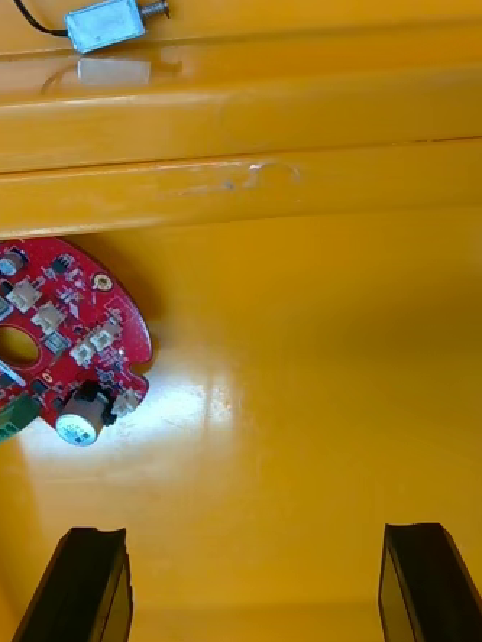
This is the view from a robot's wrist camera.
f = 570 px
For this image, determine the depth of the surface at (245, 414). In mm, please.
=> 237 millimetres
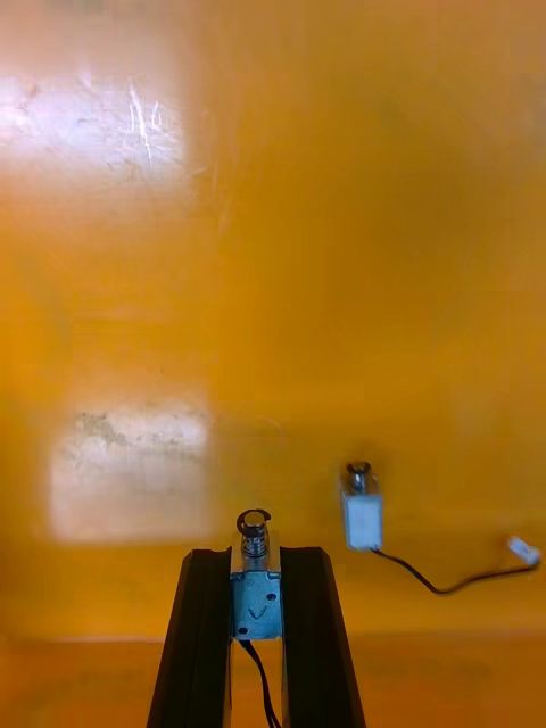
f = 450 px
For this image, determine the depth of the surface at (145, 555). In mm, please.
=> 153 millimetres
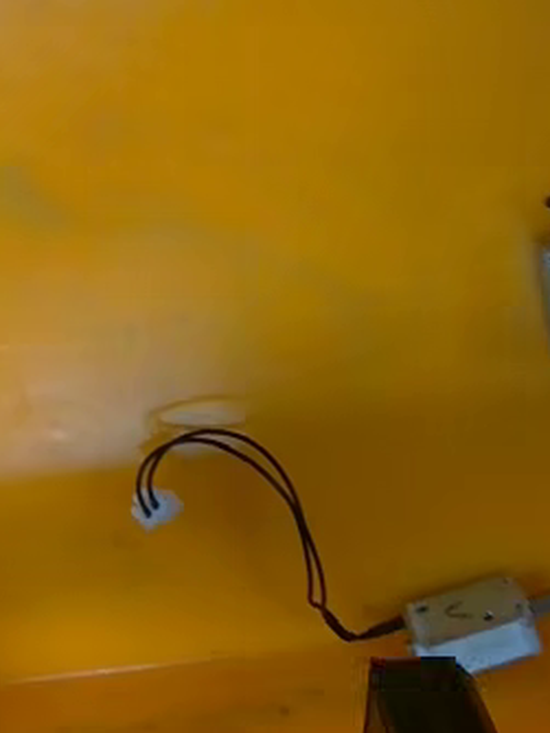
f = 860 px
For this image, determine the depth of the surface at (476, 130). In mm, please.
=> 118 millimetres
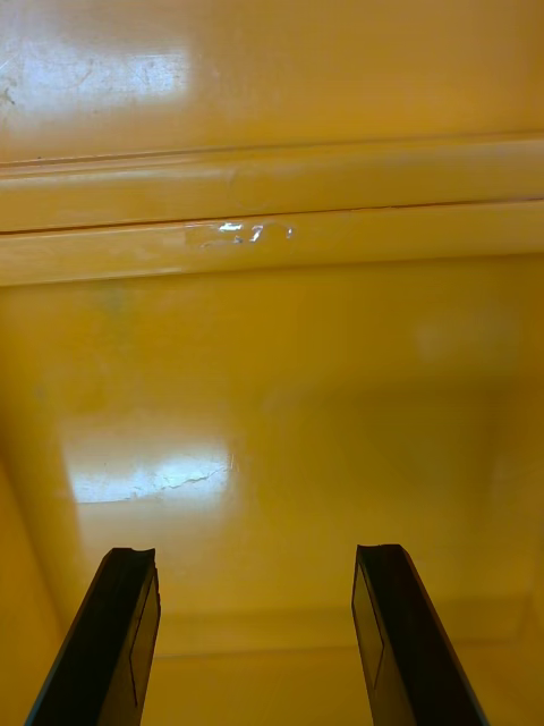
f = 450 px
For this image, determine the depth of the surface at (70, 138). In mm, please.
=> 178 millimetres
